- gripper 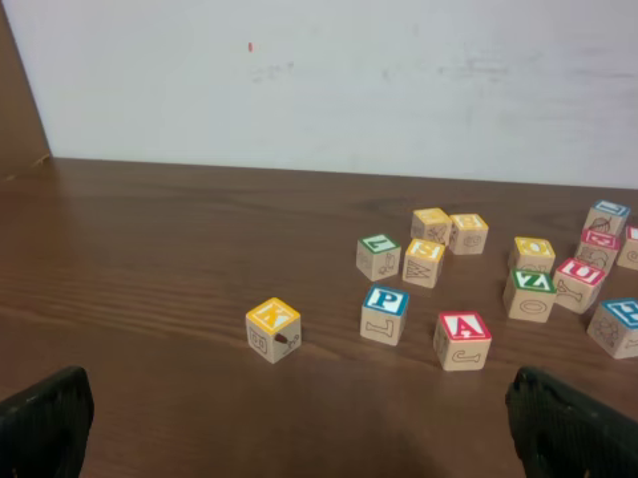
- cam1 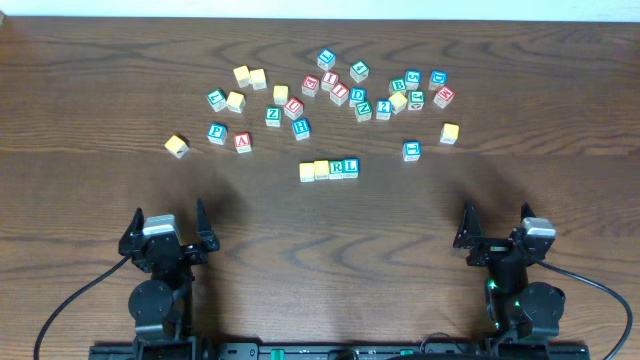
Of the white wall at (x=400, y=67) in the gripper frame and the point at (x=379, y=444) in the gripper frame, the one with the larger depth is the white wall at (x=400, y=67) in the gripper frame.
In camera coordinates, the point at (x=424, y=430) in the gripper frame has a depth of 273mm.
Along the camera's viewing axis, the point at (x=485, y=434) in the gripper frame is 271mm out.
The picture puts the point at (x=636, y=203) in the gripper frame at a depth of 542mm.
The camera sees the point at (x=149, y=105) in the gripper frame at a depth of 618mm.
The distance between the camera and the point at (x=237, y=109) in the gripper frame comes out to 603mm.
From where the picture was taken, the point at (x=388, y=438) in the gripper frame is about 266mm away.
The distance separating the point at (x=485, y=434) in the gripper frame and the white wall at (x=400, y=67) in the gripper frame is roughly 434mm.
